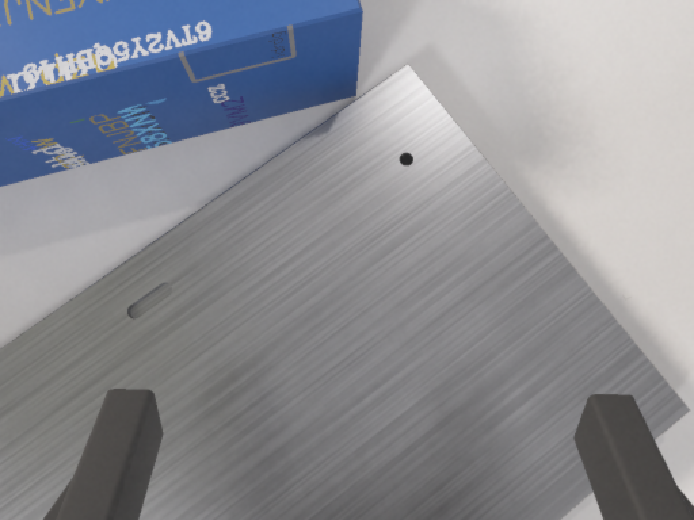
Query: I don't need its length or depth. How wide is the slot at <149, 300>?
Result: 0.2 inches.
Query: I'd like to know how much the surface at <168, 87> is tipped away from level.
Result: 90 deg.
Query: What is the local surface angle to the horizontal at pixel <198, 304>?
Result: 0 deg.
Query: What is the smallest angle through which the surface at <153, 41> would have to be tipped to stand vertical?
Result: 90 deg.
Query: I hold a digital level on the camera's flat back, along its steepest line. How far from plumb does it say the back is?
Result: 80 deg.
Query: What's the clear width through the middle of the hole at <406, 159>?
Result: 0.2 inches.
